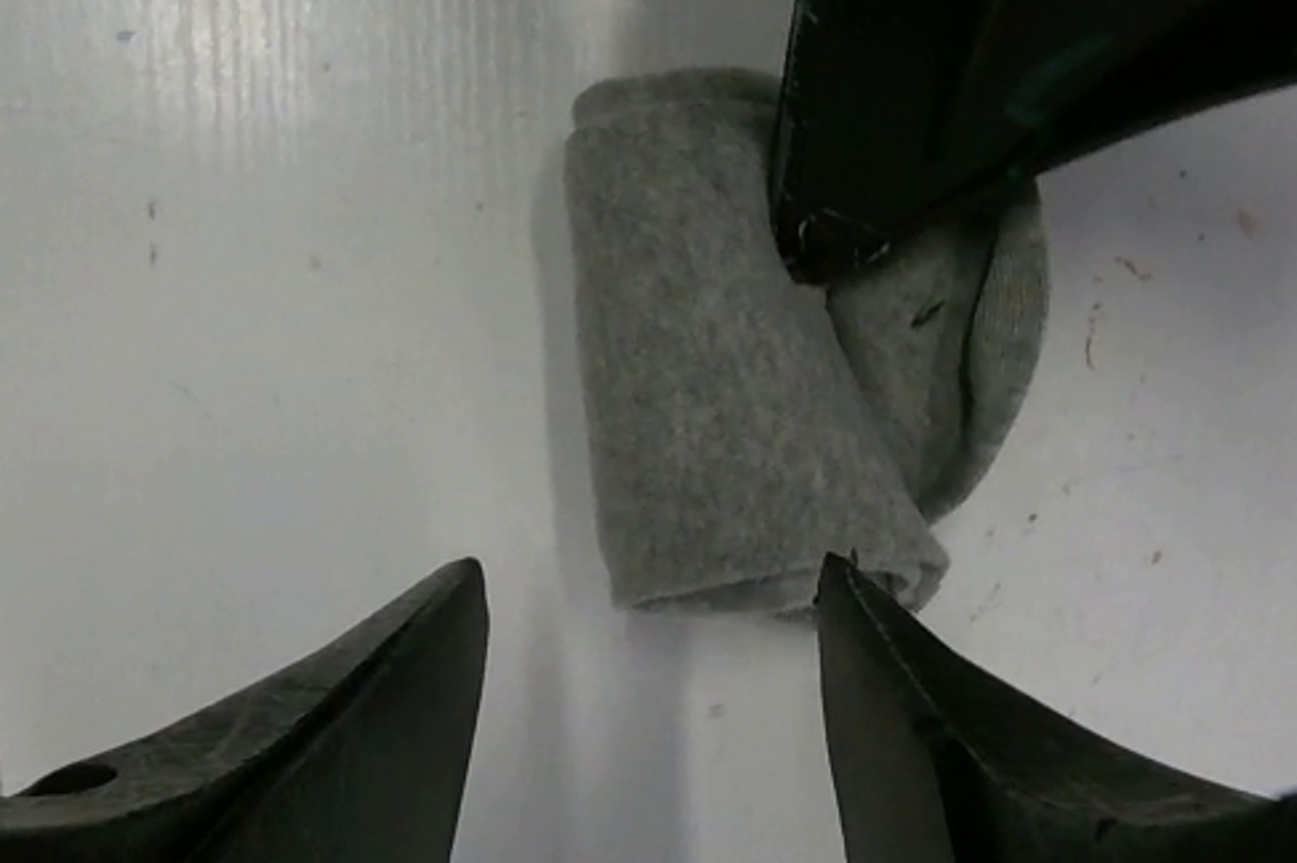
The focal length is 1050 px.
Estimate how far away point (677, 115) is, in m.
0.16
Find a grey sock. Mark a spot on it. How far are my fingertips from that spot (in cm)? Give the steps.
Where the fingertips would meet: at (647, 586), depth ≈ 14.9 cm
Grey sock: at (760, 448), depth ≈ 16.9 cm
Ahead = object depth - fingertip depth = 16.9 - 14.9 = 2.0 cm
Right of the fingertips ≈ 1.7 cm
Down from the fingertips ≈ -2.0 cm
Total distance = √(ahead² + right² + down²) = √(2.0² + 1.7² + (-2.0)²) = 3.3 cm
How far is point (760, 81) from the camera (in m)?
0.17
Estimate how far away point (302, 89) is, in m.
0.18
